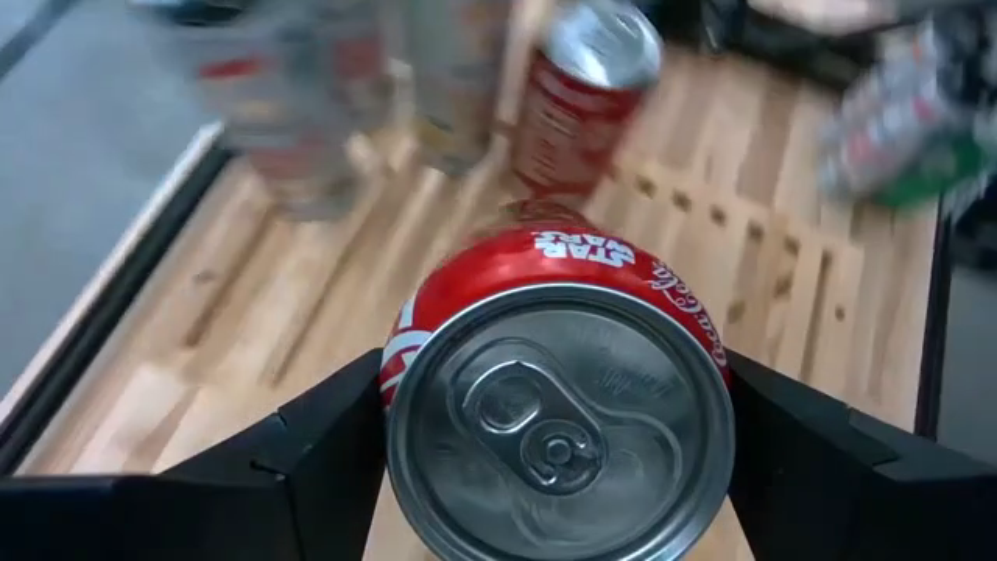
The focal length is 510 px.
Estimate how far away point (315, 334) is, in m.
0.293
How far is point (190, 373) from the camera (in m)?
0.278
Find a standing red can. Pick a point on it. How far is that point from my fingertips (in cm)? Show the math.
Where the fingertips would meet: at (548, 372), depth ≈ 11.0 cm
Standing red can: at (584, 84), depth ≈ 21.7 cm
Forward = object depth − fingertip depth = 21.7 − 11.0 = 10.7 cm
Right of the fingertips ≈ 2.6 cm
Down from the fingertips ≈ -10.5 cm
Total distance = √(forward² + right² + down²) = √(10.7² + 2.6² + (-10.5)²) = 15.2 cm
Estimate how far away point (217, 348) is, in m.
0.284
